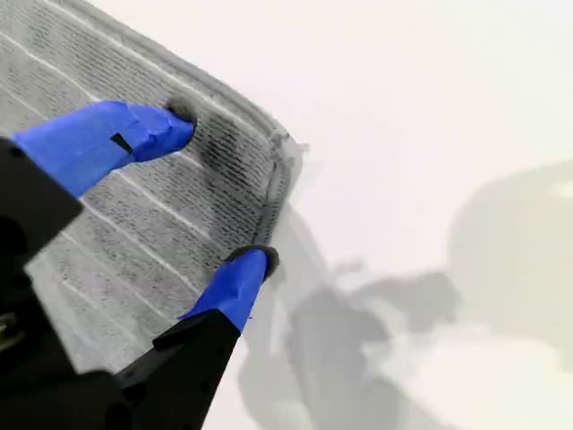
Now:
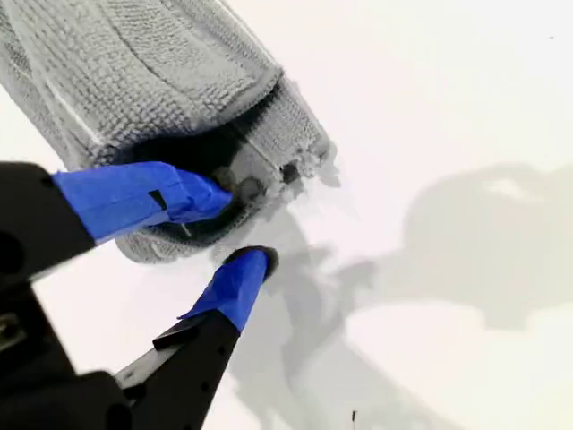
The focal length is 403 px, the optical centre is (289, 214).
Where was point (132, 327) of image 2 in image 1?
out of view
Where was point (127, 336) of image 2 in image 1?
out of view
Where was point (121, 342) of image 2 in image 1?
out of view
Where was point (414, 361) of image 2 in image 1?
out of view
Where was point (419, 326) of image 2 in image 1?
out of view
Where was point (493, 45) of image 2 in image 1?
out of view
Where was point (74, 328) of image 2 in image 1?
out of view
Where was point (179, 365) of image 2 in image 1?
on the gripper
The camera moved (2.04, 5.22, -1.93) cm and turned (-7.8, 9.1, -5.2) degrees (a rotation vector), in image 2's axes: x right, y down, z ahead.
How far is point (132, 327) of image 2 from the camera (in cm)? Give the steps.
In image 1: out of view, so can't triangulate
Depth by eye ≈ 19.5 cm
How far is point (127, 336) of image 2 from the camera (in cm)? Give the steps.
In image 1: out of view, so can't triangulate
Depth by eye ≈ 19.7 cm
